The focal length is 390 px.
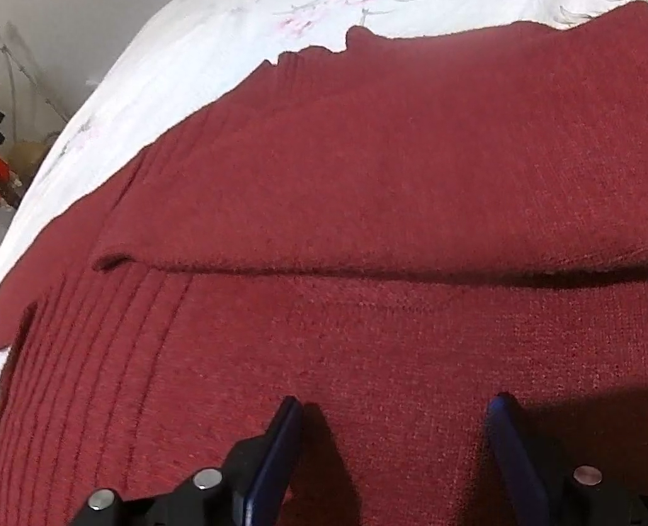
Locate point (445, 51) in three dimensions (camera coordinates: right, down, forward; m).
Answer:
(0.069, -0.135, 0.207)

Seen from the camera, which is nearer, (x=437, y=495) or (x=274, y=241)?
(x=437, y=495)

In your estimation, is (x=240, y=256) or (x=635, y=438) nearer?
(x=635, y=438)

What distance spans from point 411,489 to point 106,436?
14.3 cm

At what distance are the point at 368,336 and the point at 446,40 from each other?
203 millimetres

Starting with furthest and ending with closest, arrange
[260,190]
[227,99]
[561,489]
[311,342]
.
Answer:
[227,99] > [260,190] > [311,342] > [561,489]

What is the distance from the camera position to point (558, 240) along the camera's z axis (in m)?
0.108

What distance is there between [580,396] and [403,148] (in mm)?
129

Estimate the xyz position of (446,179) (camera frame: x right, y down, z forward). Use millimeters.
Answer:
(48, -35, 147)

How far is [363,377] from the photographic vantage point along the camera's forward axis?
11.6 cm

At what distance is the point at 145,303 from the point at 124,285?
0.119 ft

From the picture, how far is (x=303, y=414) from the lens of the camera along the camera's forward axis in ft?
0.384

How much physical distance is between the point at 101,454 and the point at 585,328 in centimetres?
20.3

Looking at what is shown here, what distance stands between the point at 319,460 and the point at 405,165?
122 mm

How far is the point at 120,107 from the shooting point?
553 mm

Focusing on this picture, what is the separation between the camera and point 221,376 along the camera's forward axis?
14.0 cm

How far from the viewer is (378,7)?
33.7cm

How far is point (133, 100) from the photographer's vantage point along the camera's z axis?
1.748 feet

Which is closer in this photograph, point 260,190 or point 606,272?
point 606,272

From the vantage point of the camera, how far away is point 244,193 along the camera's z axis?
206 millimetres

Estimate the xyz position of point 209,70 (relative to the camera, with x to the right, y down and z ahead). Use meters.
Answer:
(-0.155, -0.245, 0.437)

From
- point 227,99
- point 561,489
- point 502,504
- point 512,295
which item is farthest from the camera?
point 227,99

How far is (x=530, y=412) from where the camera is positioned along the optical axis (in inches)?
3.42
